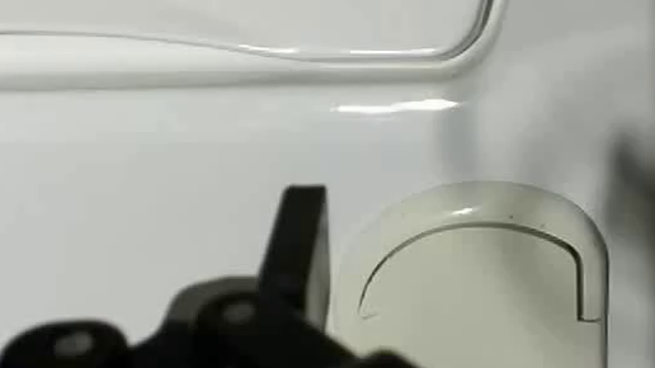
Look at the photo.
<question>what is distance of the surface at (248, 67) to the camera
No need to be exact. Tell me briefly.</question>
<answer>45 cm from the camera.</answer>
<question>For this image, determine the depth of the surface at (125, 103). No need to be exact. Tell me briefly.</question>
<answer>Somewhere near 47 cm.</answer>
<question>If I'm looking through this camera, how far away is the surface at (561, 67)? No need to be exact. Tell me briefly.</question>
<answer>Roughly 42 cm from the viewpoint.</answer>
<question>Find the depth of the surface at (339, 64). No need to be exact. Tell me briefly.</question>
<answer>It's 44 cm away.</answer>
